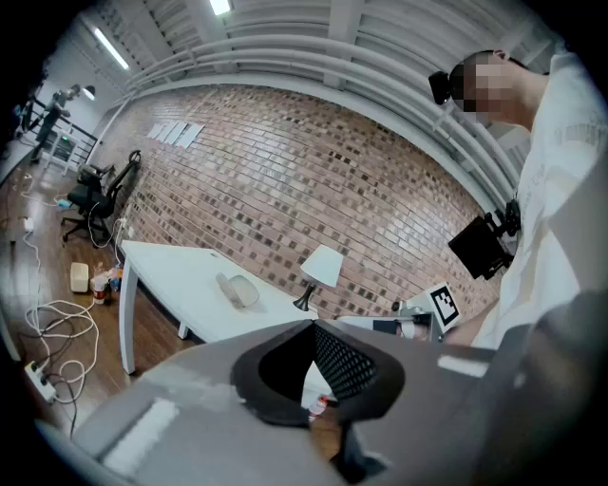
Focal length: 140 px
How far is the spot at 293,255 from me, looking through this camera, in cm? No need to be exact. 88 centimetres
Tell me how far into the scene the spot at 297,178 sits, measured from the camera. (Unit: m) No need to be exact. 0.88 metres
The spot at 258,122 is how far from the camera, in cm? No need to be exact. 89 centimetres
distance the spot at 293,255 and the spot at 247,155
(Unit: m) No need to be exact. 0.79 metres
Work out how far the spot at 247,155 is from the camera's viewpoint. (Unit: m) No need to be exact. 0.89 metres
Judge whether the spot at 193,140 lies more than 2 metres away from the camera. no
